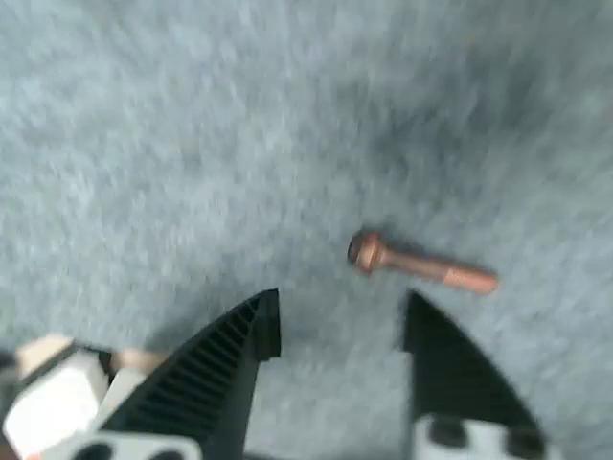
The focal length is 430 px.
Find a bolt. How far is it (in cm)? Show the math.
Location: (421, 265)
Edge pixels: (348, 246), (487, 293)
Size in pixels = sqrt((487 - 348)^2 + (293 - 246)^2) = 147 px
Real size: about 7.2 cm
Depth = focal length * real size / size in pixels = 430 * 7.2 / 147 = 21.1 cm
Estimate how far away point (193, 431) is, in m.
0.081
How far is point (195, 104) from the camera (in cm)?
17.3
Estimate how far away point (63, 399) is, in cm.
20.1
